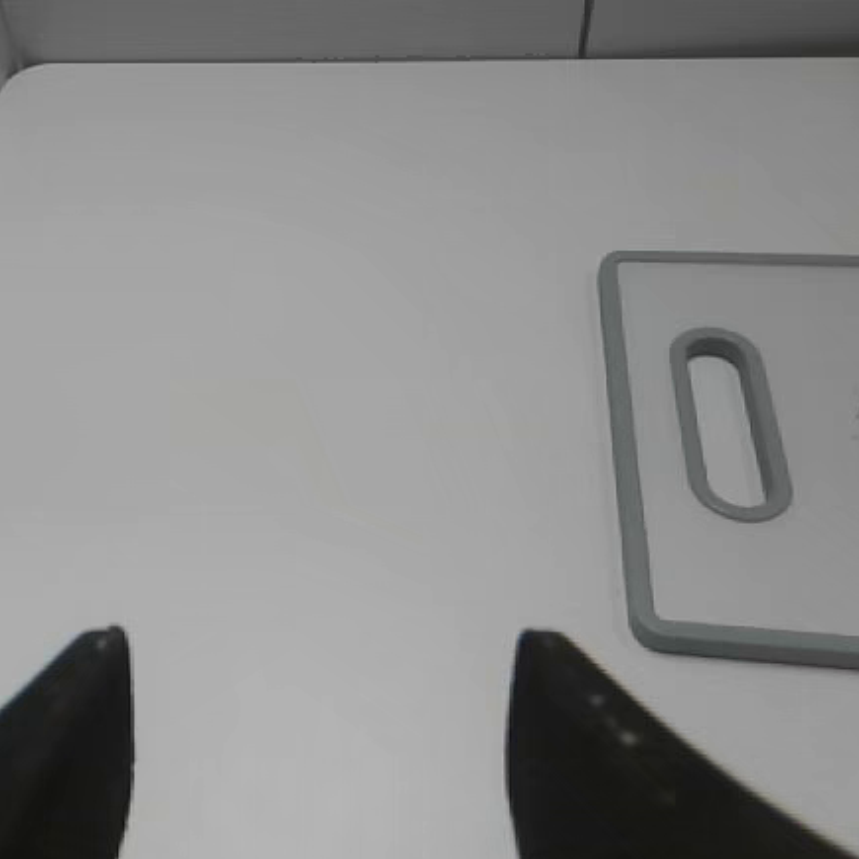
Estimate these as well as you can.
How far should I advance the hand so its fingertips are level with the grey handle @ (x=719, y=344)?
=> Measured along the approach axis, the fingertips are short of the grey handle @ (x=719, y=344) by 13.7 inches.
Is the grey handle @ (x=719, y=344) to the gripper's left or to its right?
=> Measured against the claw, the grey handle @ (x=719, y=344) lies right.
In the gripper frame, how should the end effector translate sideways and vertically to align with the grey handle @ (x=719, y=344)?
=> To center the grey handle @ (x=719, y=344) on the tool axis, the gripper moves 7.6 inches to the right and 1.8 inches down.
